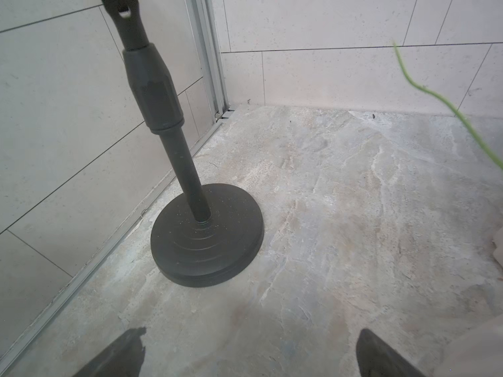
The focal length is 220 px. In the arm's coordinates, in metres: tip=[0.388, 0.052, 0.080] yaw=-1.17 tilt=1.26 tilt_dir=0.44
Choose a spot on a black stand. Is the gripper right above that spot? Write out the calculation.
Black stand: at (206, 237)
Where the gripper would land: (265, 371)
Gap right in the image ≈ -0.049 m
Gap up in the image ≈ 0.097 m
Image right, in the arm's axes = (cos(yaw), sin(yaw)) = (cos(-1.17), sin(-1.17)) = (0.390, -0.921)
Image up, in the arm's axes = (-sin(yaw), cos(yaw)) = (0.921, 0.390)
Move = gap right · image right + gap up · image up = -0.049 · (0.390, -0.921) + 0.097 · (0.921, 0.390) = (0.070, 0.083) m
Goal = tip + move = (0.388, 0.052) + (0.070, 0.083) = (0.458, 0.135) m
Distance to move = √(0.070² + 0.083²) = 0.109 m
Lined up (within 0.02 m)? 0.109 ≥ 0.02, so no
